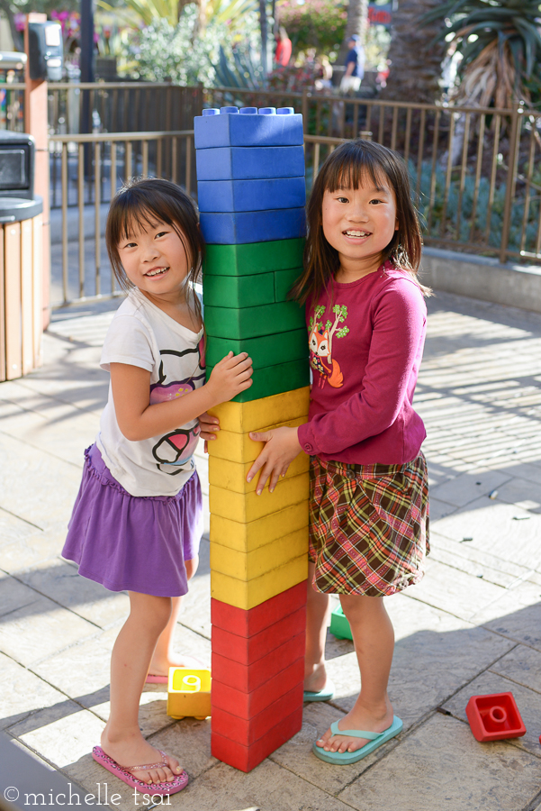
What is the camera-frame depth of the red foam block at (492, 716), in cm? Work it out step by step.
Opposite edges: (468, 719), (519, 713)
Physical size parallel to the image plane ≈ 14.9 cm
Apparent size = √((519 - 468)² + (719 - 713)²) = 51 px
Focal length ≈ 820 px
Distance from the camera = focal length · physical size / apparent size = 820 · 14.9 / 51 = 239.6 cm
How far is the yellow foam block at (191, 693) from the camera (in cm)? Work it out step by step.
Opposite edges: (182, 667), (182, 718)
Physical size parallel to the image plane ≈ 14.7 cm
Apparent size = 718 - 667 = 51 px
Distance from the camera = focal length · physical size / apparent size = 820 · 14.7 / 51 = 236.4 cm
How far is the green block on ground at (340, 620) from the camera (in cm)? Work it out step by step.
Opposite edges: (339, 604), (350, 640)
Physical size parallel to the image plane ≈ 12.7 cm
Apparent size = √((350 - 339)² + (640 - 604)²) = 38 px
Distance from the camera = focal length · physical size / apparent size = 820 · 12.7 / 38 = 274.1 cm
